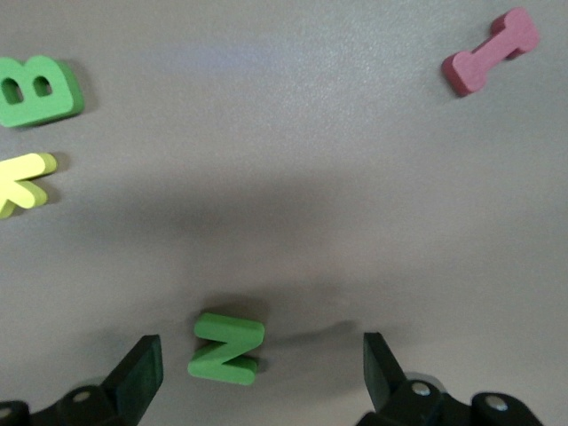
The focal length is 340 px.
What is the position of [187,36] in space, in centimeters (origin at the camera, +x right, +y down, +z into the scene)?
(-3.9, -7.0, 13.5)

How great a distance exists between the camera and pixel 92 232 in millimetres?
151

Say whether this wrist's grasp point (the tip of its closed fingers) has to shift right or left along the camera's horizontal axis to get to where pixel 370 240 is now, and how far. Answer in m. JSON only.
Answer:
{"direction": "right", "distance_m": 0.048}

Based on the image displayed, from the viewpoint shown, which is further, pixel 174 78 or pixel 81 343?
pixel 81 343

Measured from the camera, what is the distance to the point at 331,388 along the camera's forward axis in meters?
0.168

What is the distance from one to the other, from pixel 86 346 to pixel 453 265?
0.577 feet

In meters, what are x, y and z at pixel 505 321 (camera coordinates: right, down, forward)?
(0.104, 0.051, 0.161)

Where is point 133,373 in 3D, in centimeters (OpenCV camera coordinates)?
(-5.4, 5.6, 12.0)

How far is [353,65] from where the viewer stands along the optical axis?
13.7 centimetres

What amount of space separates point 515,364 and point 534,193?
8.4 centimetres

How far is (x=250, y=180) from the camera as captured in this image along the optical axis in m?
0.147

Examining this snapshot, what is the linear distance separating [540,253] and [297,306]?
0.371 ft

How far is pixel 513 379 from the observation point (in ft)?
0.551

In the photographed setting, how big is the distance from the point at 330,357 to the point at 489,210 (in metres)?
0.099

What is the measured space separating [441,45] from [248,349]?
5.97 inches

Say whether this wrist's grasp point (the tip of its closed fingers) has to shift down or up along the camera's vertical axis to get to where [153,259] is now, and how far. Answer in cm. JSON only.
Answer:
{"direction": "up", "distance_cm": 3.9}

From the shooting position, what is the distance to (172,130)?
0.466 ft

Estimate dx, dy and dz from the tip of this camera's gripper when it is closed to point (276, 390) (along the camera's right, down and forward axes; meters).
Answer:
(0.006, 0.027, 0.005)

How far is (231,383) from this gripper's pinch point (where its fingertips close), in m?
0.029

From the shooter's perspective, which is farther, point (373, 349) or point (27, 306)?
point (27, 306)

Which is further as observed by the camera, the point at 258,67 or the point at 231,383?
the point at 231,383

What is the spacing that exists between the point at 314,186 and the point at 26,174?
118 mm

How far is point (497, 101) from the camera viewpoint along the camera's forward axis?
14.0 cm

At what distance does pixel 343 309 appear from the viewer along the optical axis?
15.9 cm

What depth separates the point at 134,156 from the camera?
0.144 metres
